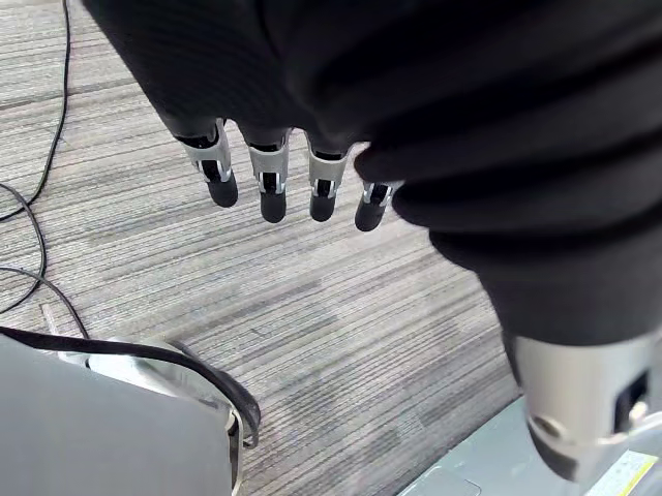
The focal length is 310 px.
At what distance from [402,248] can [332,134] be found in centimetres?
54.5

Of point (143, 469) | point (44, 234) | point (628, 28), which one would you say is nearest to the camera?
point (628, 28)

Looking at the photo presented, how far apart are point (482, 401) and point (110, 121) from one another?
798 millimetres

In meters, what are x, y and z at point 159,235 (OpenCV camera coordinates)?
(-0.282, -0.035, 0.490)

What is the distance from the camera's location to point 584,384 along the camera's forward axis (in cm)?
7.2

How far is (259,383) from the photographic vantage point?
47.8cm

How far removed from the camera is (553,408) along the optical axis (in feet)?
0.27

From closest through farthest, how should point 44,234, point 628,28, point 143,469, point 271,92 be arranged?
point 628,28
point 271,92
point 143,469
point 44,234

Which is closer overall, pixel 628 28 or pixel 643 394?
pixel 628 28

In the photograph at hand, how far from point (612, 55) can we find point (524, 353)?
64 mm

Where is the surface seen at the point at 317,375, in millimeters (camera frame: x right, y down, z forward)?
(-36, 191, 503)

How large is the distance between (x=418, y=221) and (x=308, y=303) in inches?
18.51

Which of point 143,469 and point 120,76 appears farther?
point 120,76

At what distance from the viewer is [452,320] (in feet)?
1.93

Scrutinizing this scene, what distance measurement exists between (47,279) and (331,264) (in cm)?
41.5

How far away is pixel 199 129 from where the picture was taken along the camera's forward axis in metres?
0.10

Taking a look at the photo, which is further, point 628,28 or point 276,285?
point 276,285

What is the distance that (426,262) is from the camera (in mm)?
605

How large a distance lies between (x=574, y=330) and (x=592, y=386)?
0.02 metres

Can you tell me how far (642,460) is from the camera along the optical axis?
1.024ft

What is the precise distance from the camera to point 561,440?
86mm

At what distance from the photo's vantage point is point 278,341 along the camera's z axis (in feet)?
1.64

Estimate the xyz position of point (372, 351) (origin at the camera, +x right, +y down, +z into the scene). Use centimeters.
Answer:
(5.7, 16.3, 53.6)
